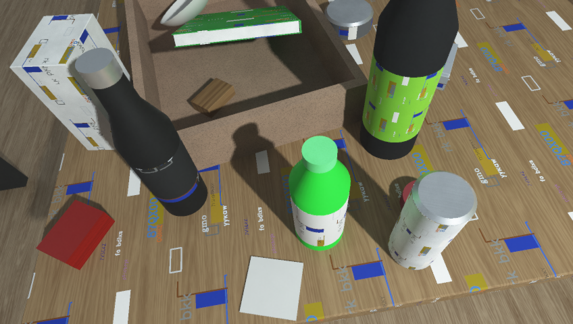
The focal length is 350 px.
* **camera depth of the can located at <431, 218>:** 291 mm
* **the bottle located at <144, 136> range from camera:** 330 mm
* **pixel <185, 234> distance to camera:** 441 mm
